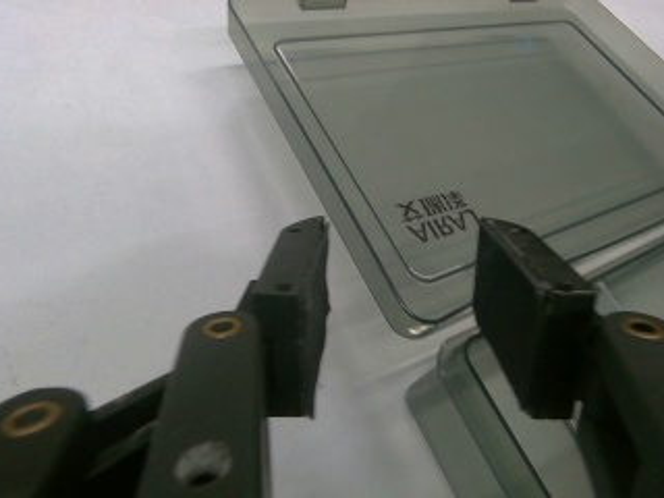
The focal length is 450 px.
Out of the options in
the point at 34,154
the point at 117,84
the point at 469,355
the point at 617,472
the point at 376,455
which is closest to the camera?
the point at 617,472

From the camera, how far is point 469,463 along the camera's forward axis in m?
0.11

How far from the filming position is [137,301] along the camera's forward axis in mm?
126

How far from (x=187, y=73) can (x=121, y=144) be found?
0.04 metres

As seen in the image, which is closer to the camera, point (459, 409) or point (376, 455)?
point (459, 409)

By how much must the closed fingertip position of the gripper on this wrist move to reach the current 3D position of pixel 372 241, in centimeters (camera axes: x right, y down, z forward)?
(-0.4, -1.0, 1.6)

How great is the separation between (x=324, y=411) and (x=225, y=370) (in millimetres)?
65

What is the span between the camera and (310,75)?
0.17m

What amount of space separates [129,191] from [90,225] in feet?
0.05

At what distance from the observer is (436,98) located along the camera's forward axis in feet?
0.65

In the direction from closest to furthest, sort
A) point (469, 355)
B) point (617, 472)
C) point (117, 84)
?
point (617, 472)
point (469, 355)
point (117, 84)

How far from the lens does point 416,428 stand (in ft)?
0.41

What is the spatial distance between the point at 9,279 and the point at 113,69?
8.6 centimetres

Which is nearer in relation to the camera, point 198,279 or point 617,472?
point 617,472

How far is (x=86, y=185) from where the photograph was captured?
0.14 metres

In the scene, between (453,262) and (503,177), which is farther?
(503,177)

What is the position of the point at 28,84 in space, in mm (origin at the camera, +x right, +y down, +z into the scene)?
(-101, -55, 155)

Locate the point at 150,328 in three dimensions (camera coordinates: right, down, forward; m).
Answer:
(-0.049, 0.021, 0.123)

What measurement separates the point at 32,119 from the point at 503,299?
0.502 feet

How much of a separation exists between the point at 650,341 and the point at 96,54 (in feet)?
0.62

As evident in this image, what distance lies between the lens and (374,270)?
12.6 centimetres

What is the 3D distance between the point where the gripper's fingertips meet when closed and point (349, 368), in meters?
0.03

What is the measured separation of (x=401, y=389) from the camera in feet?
0.43

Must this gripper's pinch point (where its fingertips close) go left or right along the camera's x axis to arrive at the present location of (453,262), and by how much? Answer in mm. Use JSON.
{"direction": "right", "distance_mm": 19}

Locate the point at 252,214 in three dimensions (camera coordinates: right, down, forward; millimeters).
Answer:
(-26, -11, 149)

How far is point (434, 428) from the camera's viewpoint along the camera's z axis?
0.12 meters

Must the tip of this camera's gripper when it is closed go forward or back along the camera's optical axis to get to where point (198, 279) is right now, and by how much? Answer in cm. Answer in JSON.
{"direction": "forward", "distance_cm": 2.1}
